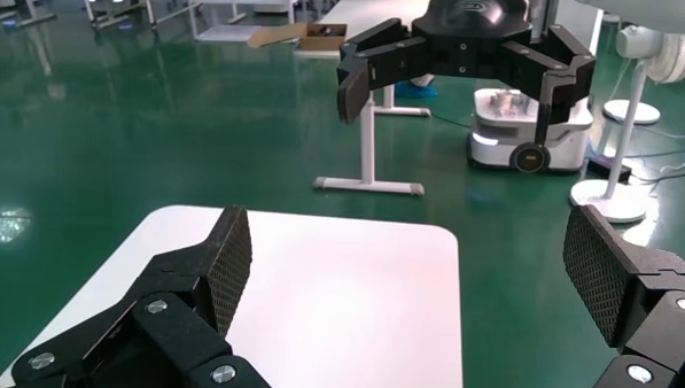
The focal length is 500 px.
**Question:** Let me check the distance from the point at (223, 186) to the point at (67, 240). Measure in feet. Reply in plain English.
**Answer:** About 2.3 ft apart.

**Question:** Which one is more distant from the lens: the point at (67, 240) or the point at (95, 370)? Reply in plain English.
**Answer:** The point at (67, 240).

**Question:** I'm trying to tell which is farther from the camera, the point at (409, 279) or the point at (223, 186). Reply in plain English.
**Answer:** the point at (223, 186)

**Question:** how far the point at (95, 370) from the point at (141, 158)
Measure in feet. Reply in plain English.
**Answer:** The distance is about 9.5 ft.

